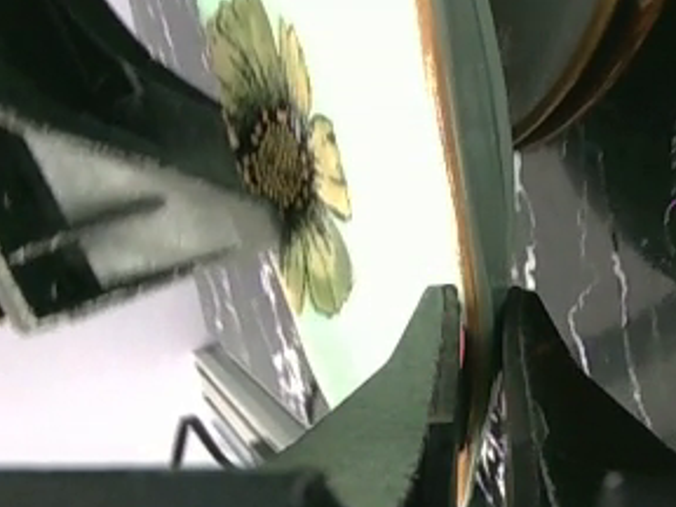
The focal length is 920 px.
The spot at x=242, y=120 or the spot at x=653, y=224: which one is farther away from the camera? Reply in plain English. It's the spot at x=242, y=120.
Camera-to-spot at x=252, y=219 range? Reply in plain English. Depth: 26.6 cm.
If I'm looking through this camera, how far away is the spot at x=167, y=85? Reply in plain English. I'd estimate 30.0 cm.
